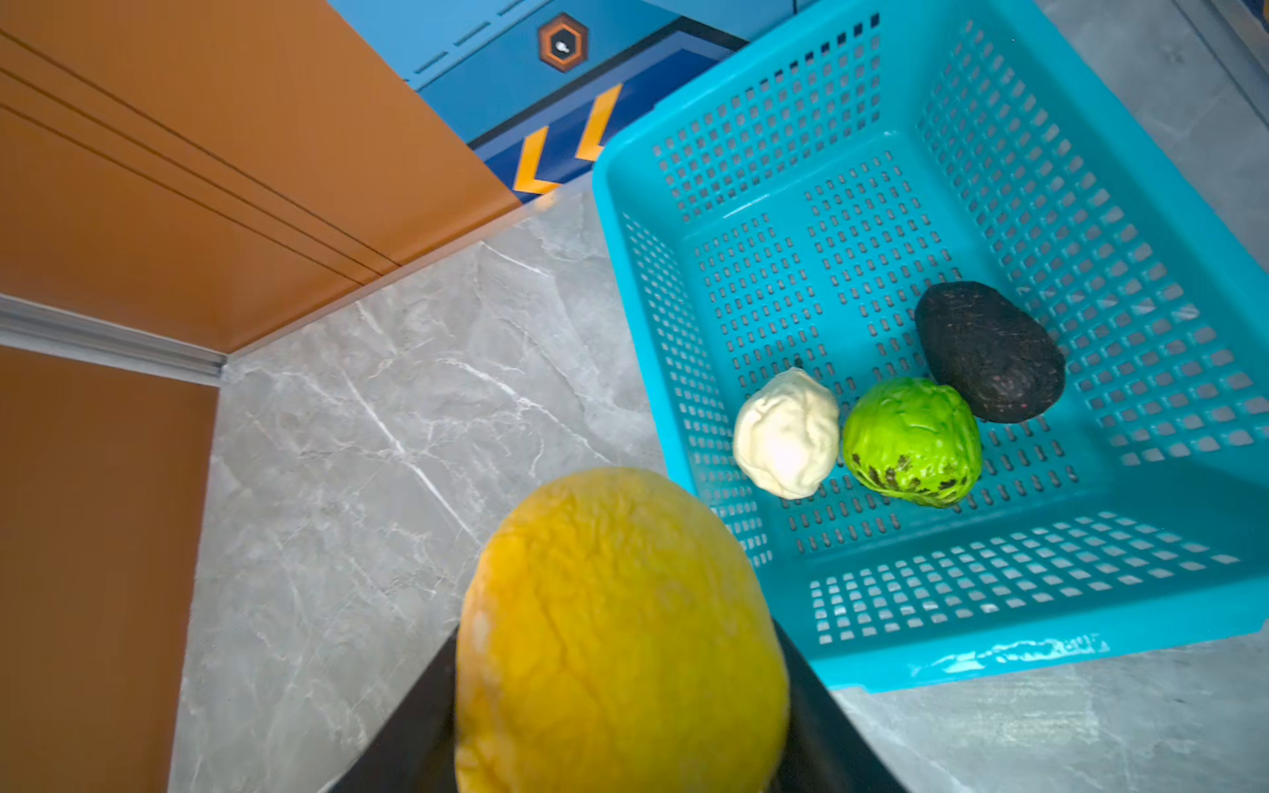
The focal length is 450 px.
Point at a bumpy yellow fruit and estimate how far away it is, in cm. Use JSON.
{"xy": [601, 612], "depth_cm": 6.6}
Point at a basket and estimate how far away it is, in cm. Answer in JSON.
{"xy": [909, 144], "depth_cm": 35.0}
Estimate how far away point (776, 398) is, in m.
0.29
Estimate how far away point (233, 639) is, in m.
0.56
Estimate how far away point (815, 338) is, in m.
0.35
